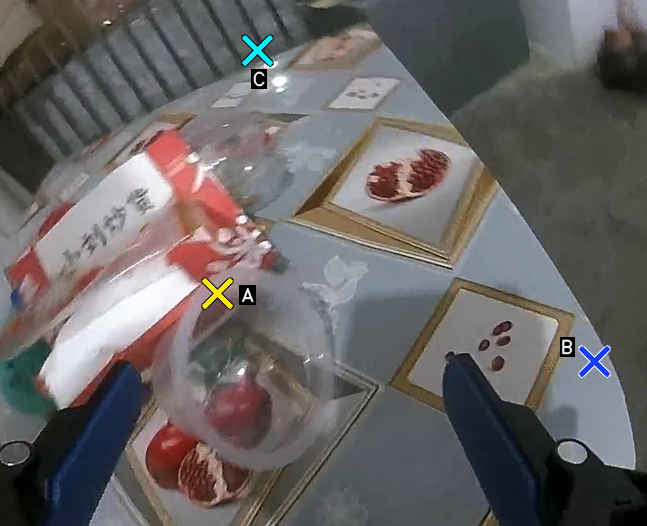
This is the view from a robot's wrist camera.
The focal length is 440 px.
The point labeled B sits 16.2 centimeters from the camera.
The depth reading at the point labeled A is 17.9 centimeters.
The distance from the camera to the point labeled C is 225.3 centimeters.
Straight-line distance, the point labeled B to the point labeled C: 247.9 centimeters.
